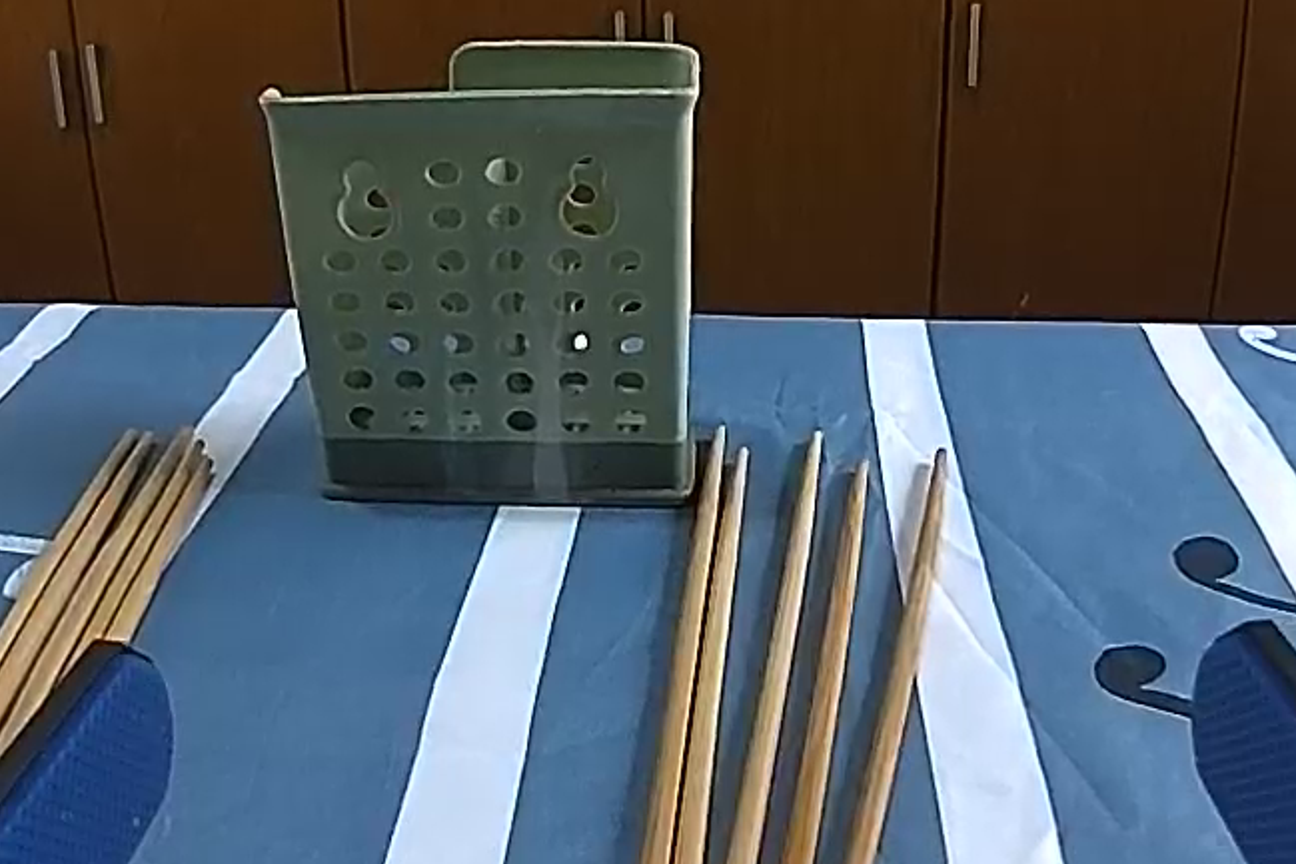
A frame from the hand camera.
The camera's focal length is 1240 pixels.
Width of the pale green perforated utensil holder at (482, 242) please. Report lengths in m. Around 0.126 m across.
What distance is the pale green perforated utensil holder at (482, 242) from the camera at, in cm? I'd estimate 37.2 cm.
